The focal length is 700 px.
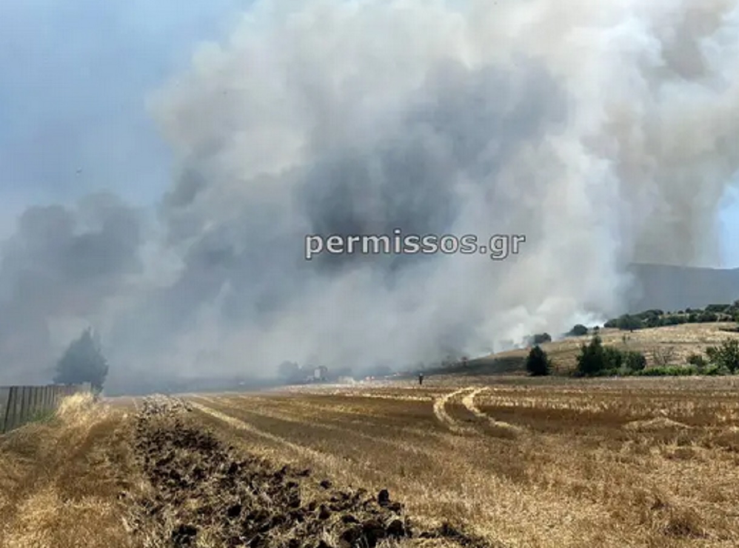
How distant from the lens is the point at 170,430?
144 ft

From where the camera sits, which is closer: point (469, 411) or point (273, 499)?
point (273, 499)

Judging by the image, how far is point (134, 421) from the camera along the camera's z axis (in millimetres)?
55062

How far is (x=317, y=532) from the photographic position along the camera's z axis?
13477 mm

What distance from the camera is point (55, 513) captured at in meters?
17.2

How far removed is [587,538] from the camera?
42.5 ft

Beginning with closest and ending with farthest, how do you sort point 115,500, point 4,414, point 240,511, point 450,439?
point 240,511
point 115,500
point 450,439
point 4,414

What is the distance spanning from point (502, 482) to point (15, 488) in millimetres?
14898

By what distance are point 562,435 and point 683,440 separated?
5355mm

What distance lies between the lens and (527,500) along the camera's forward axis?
1667 centimetres

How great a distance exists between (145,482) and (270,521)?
341 inches

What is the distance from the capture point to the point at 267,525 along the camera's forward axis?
14312 mm

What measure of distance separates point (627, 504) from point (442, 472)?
6729 millimetres

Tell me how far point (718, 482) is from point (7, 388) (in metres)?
41.0

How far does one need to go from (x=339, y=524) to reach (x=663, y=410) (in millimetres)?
35716

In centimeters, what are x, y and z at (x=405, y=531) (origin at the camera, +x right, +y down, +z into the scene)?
(69, 490, 1340)

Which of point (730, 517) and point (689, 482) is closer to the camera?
point (730, 517)

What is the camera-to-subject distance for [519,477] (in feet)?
65.9

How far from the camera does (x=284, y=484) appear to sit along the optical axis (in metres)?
19.3

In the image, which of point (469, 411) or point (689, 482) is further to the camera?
point (469, 411)

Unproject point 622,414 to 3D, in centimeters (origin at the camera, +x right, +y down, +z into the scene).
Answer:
(1526, 849, 4234)

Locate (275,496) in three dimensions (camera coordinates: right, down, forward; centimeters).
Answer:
(-233, 552, 1742)

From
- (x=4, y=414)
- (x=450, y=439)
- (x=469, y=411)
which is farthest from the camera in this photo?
(x=469, y=411)
